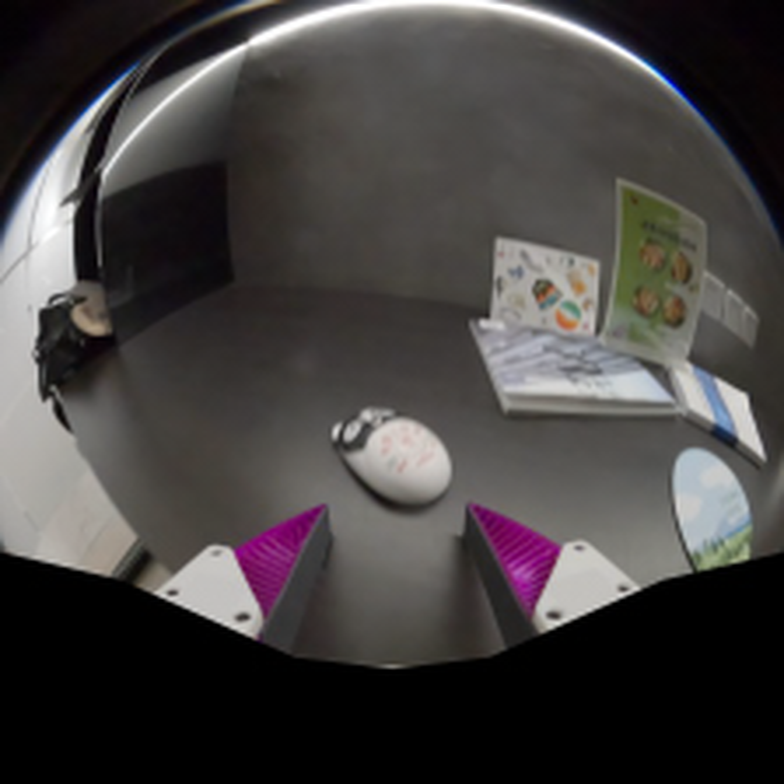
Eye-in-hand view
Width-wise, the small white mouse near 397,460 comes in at 0.06 m.
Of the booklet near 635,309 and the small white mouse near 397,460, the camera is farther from the booklet.
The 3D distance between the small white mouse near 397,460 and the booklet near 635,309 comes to 0.49 m.
